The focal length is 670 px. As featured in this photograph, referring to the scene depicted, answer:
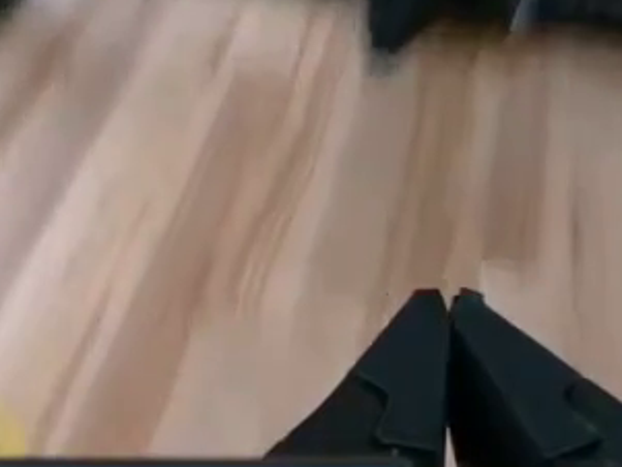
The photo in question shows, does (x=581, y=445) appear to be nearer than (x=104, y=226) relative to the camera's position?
Yes

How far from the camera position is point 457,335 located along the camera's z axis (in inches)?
3.44

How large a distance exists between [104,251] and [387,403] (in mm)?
308

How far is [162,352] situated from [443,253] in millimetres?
150

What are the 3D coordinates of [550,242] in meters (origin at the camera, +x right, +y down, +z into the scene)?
(0.134, 0.005, 0.361)

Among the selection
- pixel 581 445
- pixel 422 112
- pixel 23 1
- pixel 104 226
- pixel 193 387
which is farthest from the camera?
pixel 23 1

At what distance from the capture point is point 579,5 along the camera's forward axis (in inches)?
17.89

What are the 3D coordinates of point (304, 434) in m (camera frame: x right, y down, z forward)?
(0.000, 0.019, 0.063)

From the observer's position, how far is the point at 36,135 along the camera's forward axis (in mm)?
394

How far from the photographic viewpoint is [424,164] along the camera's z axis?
0.39 m

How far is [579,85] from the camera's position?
0.43 metres

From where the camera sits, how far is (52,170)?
0.38 metres

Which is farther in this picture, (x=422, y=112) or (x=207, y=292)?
(x=422, y=112)

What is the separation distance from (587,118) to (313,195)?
18.8 centimetres

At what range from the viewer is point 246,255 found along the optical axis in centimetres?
35.4

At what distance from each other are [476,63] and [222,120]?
172 millimetres

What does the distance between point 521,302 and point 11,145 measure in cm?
29.2

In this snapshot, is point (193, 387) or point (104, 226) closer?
point (193, 387)

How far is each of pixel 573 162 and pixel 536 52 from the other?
3.77 inches

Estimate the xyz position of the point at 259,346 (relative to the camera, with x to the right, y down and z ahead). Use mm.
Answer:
(-24, 54, 328)

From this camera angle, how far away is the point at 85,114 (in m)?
0.40

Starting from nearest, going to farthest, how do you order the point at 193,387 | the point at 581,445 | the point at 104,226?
the point at 581,445
the point at 193,387
the point at 104,226

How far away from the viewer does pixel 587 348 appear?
328mm
